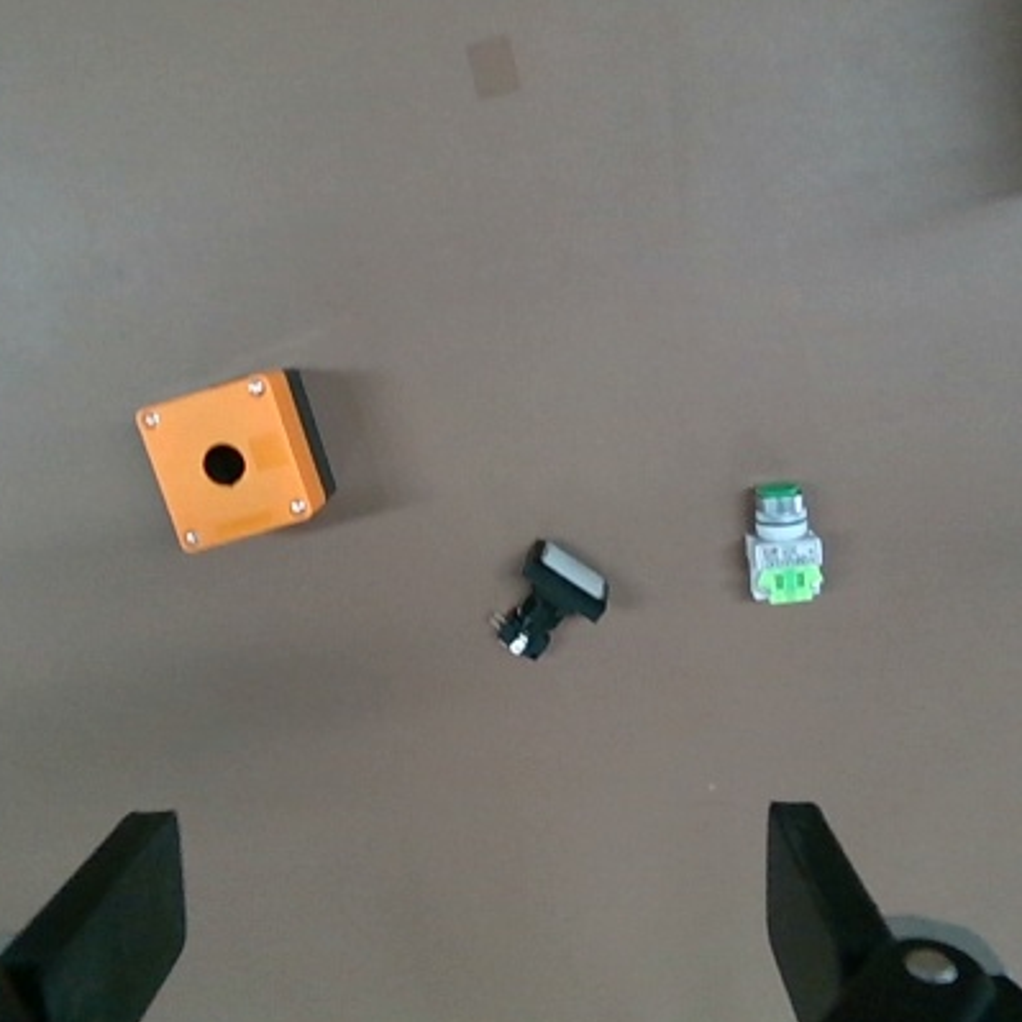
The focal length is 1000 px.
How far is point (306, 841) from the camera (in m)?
0.60
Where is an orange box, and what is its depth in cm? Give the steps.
Pixel: (236, 449)
Endpoints: (160, 483), (320, 435)
Size in pixels = √((320 - 160)² + (483 - 435)²) = 167 px
Actual size ≈ 8.5 cm
Depth = focal length × actual size / size in pixels = 1000 × 8.5 / 167 = 50.9 cm
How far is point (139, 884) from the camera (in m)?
0.14
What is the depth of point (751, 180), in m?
0.54
